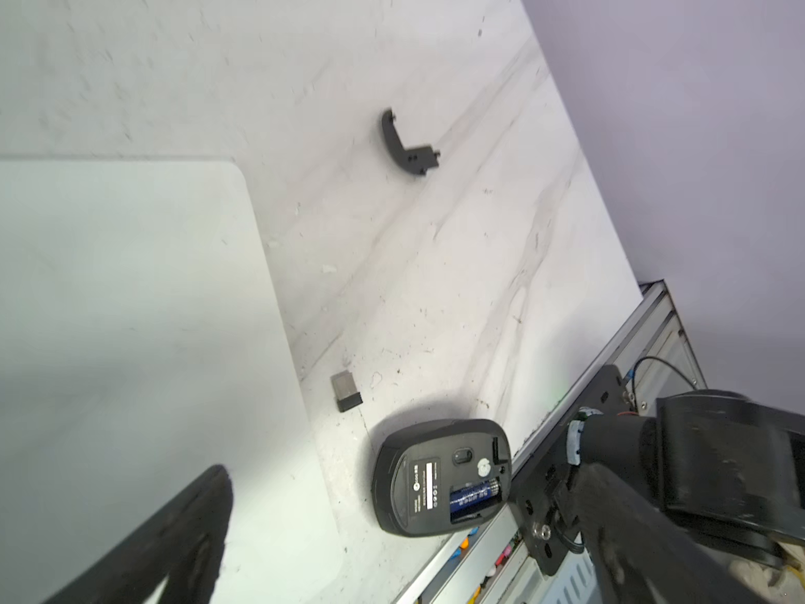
[request] Swinging the camera right or left: which one points it more at the laptop?
[reply] Left
[request] If the wireless mouse receiver and the laptop were slid sideways until both sat on one line of sight from the camera, which would be hidden behind the other, the wireless mouse receiver or the laptop?
[reply] The wireless mouse receiver
[request] If the picture were gradually cropped from its left side, which of the upturned mouse or the laptop would survive longer?
[reply] The upturned mouse
[request] Would the laptop need a longer hook than the wireless mouse receiver to pull it in to the camera?
[reply] No
